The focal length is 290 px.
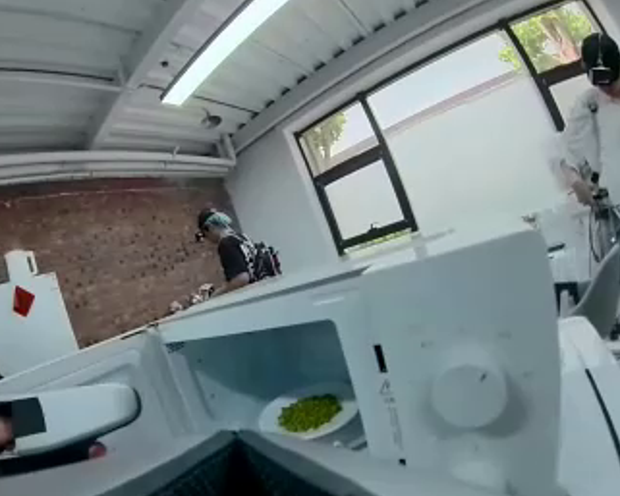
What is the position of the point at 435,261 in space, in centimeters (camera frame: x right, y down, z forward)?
(6.4, 0.6, 15.0)

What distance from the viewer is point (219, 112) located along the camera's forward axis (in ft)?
9.186

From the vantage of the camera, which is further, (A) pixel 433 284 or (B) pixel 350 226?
(B) pixel 350 226

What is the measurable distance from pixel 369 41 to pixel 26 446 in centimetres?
320.0

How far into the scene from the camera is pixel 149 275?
8.082 feet

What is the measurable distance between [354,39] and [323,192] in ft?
4.985

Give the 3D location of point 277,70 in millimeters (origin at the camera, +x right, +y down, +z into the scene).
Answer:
(-237, -1649, 2540)

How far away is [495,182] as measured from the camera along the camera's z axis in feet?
8.087

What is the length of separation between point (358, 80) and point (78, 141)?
2.669 m

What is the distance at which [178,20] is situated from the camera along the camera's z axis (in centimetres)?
137.4

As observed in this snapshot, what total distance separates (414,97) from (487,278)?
301.2cm

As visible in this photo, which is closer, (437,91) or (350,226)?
(437,91)

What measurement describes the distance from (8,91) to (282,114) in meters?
2.472

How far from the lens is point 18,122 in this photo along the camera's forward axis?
1.467m

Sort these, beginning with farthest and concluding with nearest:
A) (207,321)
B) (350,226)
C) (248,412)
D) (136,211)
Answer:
(350,226), (136,211), (248,412), (207,321)

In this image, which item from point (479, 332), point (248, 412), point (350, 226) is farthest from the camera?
point (350, 226)

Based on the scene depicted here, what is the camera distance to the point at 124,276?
225.4cm

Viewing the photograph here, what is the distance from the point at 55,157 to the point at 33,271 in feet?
3.184

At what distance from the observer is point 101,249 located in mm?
2148

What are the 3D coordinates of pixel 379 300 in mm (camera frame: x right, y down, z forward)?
(42, 30, 173)

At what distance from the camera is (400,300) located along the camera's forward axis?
16.3cm

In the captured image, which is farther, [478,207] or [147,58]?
[478,207]

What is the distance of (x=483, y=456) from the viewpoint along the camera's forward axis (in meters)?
0.133
